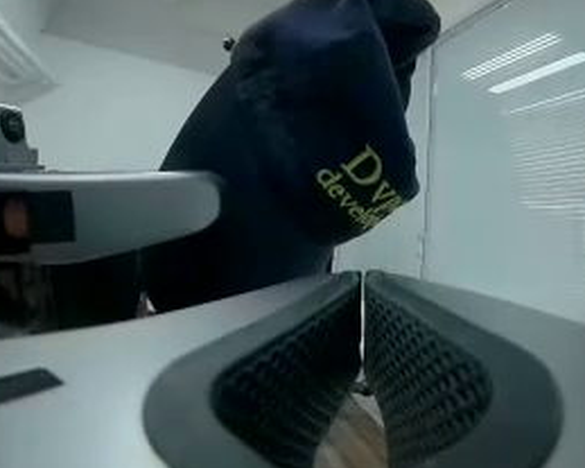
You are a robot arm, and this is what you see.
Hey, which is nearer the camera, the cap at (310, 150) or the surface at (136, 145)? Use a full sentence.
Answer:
Of the cap at (310, 150) and the surface at (136, 145), the one in front from the camera's view is the cap at (310, 150).
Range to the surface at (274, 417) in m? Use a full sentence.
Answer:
The distance from the camera to the surface at (274, 417) comes out to 0.09 m.
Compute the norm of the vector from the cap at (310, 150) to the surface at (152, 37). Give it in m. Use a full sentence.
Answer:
The actual distance between the cap at (310, 150) and the surface at (152, 37) is close to 3.95 m.
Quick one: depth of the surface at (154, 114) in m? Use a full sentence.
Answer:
The distance from the camera to the surface at (154, 114) comes out to 3.35 m.
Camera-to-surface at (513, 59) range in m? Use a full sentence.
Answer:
In camera coordinates, the surface at (513, 59) has a depth of 1.19 m.
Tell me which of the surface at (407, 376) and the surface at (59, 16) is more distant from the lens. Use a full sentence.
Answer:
As for the surface at (407, 376) and the surface at (59, 16), the farther away is the surface at (59, 16).
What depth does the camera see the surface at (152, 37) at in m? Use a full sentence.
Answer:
The surface at (152, 37) appears at a camera distance of 3.20 m.
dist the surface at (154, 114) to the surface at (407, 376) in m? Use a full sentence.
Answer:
The direct distance between the surface at (154, 114) and the surface at (407, 376) works out to 3.77 m.
